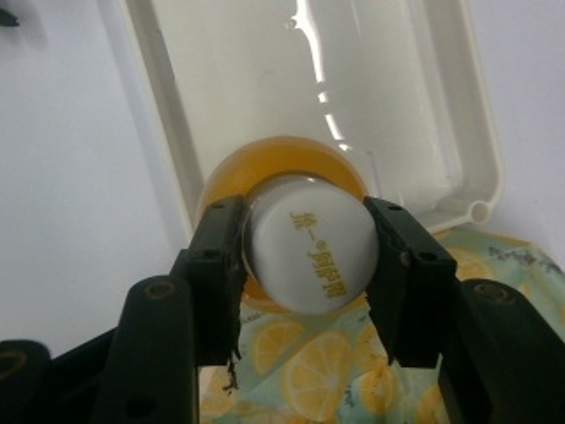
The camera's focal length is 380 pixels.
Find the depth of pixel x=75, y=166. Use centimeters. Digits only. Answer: 24.5
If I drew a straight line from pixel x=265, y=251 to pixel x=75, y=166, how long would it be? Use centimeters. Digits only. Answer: 20.7
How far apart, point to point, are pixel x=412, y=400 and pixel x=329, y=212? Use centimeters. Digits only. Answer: 23.8
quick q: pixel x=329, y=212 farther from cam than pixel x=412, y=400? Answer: No
